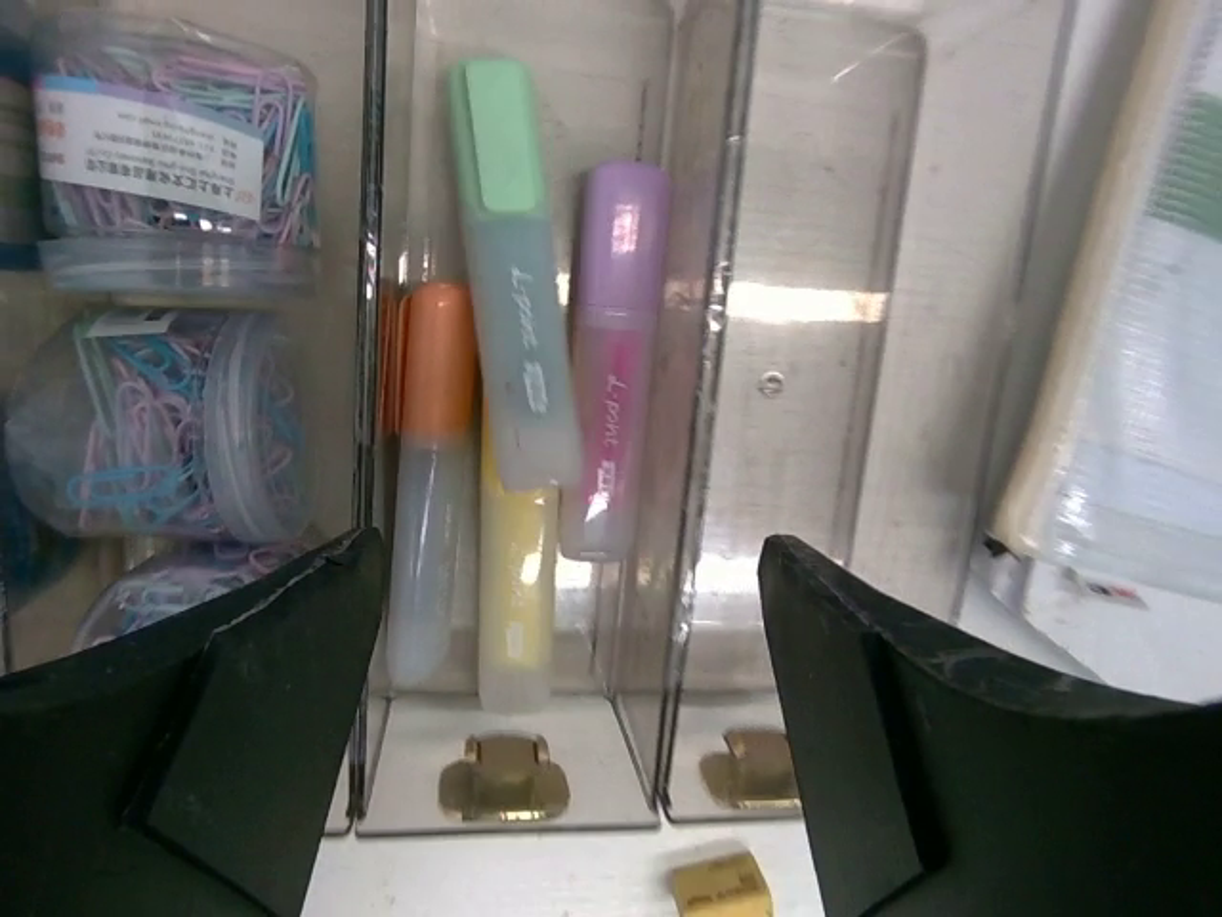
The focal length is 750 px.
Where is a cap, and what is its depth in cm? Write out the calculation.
Location: (625, 220)
Edge pixels: (618, 309), (630, 163)
Size in the image = √((630 − 618)² + (309 − 163)²) = 146 px
Physical size ≈ 4.0 cm
Depth = focal length × physical size / size in the image = 750 × 4.0 / 146 = 20.5 cm
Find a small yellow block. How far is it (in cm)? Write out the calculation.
Location: (722, 887)
Edge pixels: (671, 884), (764, 884)
Size in the image = 764 − 671 = 93 px
Physical size ≈ 3.4 cm
Depth = focal length × physical size / size in the image = 750 × 3.4 / 93 = 27.4 cm
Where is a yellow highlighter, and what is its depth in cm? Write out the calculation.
Location: (520, 520)
Edge pixels: (479, 561), (554, 562)
Size in the image = √((554 − 479)² + (562 − 561)²) = 75 px
Physical size ≈ 2.3 cm
Depth = focal length × physical size / size in the image = 750 × 2.3 / 75 = 23.0 cm
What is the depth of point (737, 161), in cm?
17.0
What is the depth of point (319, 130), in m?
0.207
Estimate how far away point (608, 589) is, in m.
0.250
